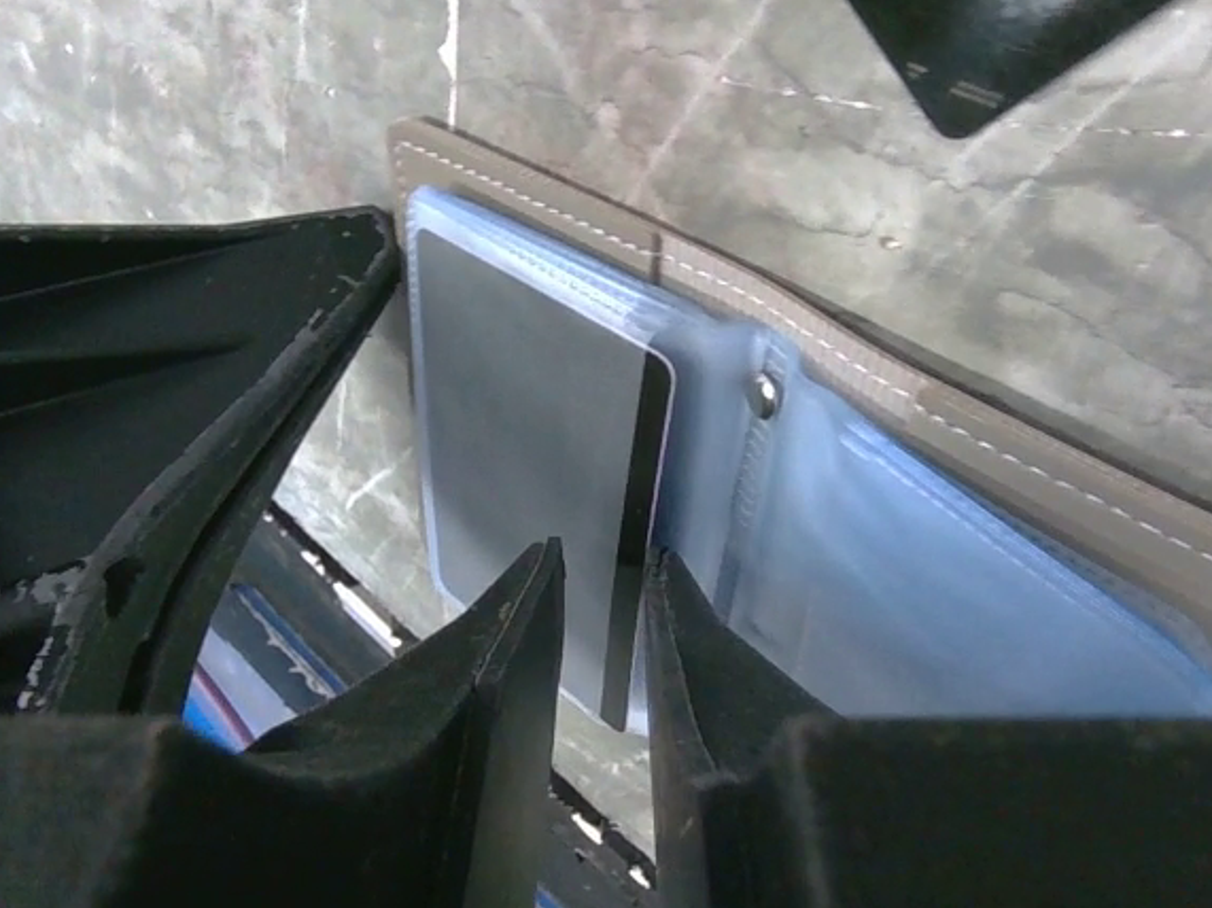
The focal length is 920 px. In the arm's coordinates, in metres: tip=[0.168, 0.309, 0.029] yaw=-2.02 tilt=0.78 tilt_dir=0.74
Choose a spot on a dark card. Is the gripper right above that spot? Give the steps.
Dark card: at (535, 418)
Spot straight below the gripper: (613, 550)
Gap right in the picture: about -0.017 m
Gap up in the picture: about 0.019 m
Picture right, in the arm's axes = (cos(yaw), sin(yaw)) = (cos(-2.02), sin(-2.02)) = (-0.434, -0.901)
Picture up, in the arm's axes = (-sin(yaw), cos(yaw)) = (0.901, -0.434)
Move = gap right * picture right + gap up * picture up = -0.017 * (-0.434, -0.901) + 0.019 * (0.901, -0.434) = (0.024, 0.007) m
New position = tip + move = (0.168, 0.309) + (0.024, 0.007) = (0.192, 0.316) m
Distance to move = sqrt(0.024^2 + 0.007^2) = 0.025 m
Lined up (within 0.02 m)? 0.025 >= 0.02, so no
